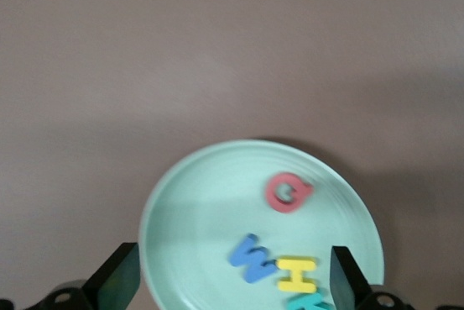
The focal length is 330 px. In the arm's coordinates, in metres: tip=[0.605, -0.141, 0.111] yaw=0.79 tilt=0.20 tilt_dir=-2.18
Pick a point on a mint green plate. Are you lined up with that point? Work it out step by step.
Mint green plate: pixel (207, 202)
Spot straight below the gripper: (269, 198)
Offset right in the picture: about -0.057 m
Offset up in the picture: about -0.008 m
Picture right, in the arm's axes = (cos(yaw), sin(yaw)) = (cos(0.79), sin(0.79)) = (0.704, 0.710)
Picture up, in the arm's axes = (-sin(yaw), cos(yaw)) = (-0.710, 0.704)
Move = offset right * picture right + offset up * picture up = -0.057 * (0.704, 0.710) + (-0.008) * (-0.710, 0.704) = (-0.034, -0.046) m
Goal = tip + move = (0.605, -0.141) + (-0.034, -0.046) = (0.571, -0.187) m
Distance to move = sqrt((-0.034)^2 + (-0.046)^2) = 0.057 m
Lined up (within 0.02 m)? 0.057 >= 0.02, so no
